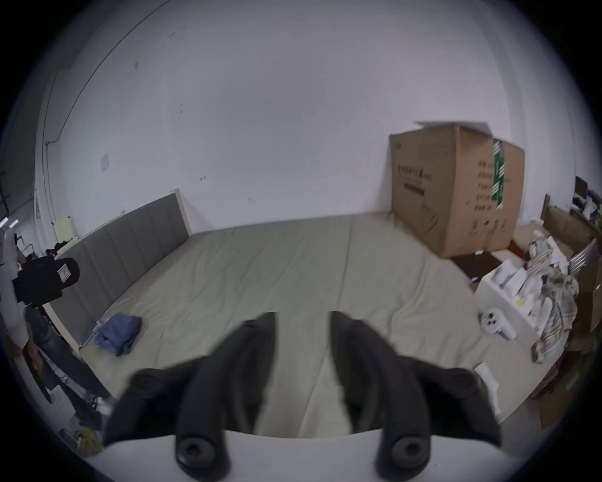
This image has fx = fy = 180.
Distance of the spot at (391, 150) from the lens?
91.6 cm.
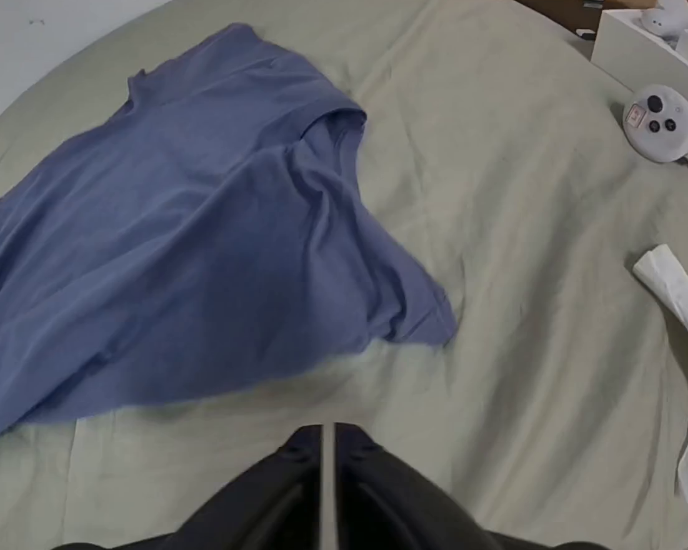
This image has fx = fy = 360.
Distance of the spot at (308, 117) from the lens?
24.9 cm.
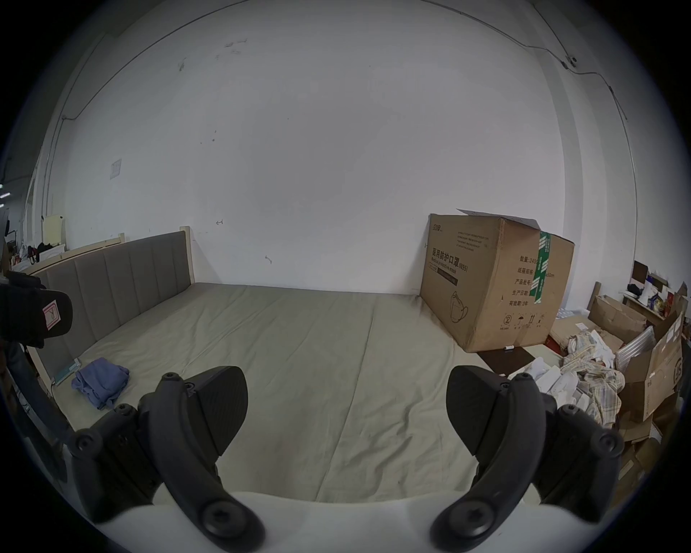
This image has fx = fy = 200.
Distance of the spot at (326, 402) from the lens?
43.7 cm.
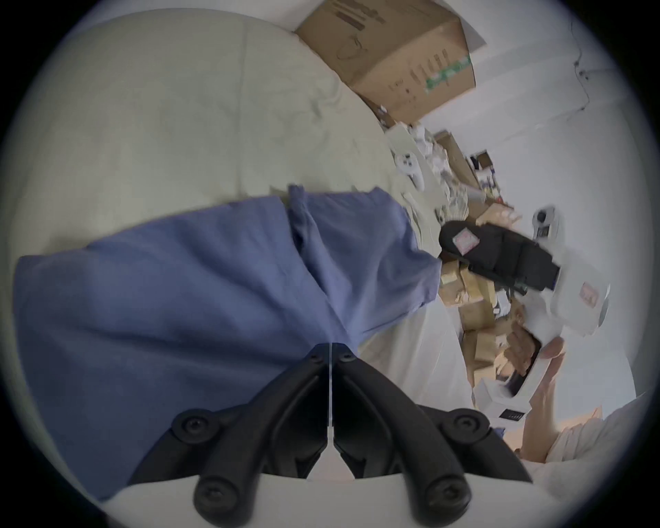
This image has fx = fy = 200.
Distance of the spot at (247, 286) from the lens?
12.8 cm.
